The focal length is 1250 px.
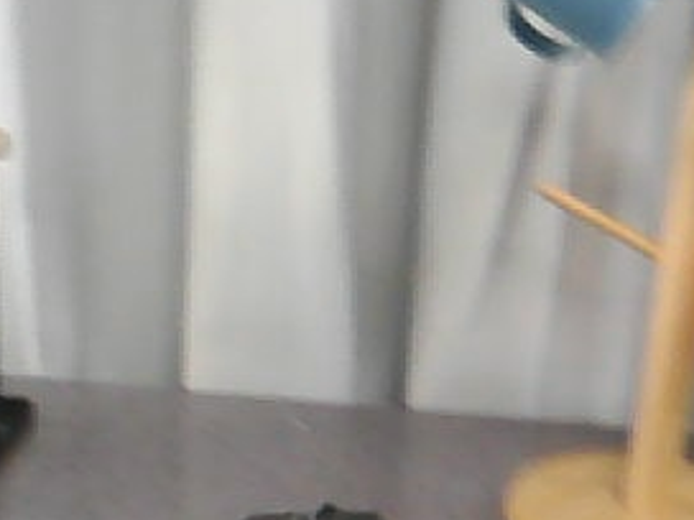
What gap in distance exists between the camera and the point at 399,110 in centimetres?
70.1

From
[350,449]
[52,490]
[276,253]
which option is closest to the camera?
[52,490]

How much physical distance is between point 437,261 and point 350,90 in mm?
108

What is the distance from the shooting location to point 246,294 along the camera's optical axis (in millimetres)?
731

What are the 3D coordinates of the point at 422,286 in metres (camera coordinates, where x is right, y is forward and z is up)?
(0.043, 0.720, -0.015)

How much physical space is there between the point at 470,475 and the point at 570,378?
10.9cm

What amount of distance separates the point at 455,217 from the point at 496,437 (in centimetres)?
12.5

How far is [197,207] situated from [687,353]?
28.8 centimetres

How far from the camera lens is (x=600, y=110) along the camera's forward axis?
0.674m

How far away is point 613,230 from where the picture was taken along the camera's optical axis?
569 millimetres

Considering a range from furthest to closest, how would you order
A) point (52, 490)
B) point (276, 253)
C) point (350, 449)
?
1. point (276, 253)
2. point (350, 449)
3. point (52, 490)

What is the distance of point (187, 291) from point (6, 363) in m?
0.119

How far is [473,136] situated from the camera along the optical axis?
68.3cm

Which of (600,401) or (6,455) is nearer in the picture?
(6,455)

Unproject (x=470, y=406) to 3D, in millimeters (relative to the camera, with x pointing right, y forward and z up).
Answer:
(72, 736, -86)

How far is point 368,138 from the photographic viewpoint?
70.0cm

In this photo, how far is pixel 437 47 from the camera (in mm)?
678

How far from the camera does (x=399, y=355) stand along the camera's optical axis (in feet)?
2.451

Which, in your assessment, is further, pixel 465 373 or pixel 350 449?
pixel 465 373

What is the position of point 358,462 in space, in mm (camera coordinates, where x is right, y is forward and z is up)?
(6, 659, -107)

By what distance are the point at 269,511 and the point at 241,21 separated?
0.261 m

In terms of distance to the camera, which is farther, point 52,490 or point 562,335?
point 562,335

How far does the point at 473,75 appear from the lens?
0.673 metres
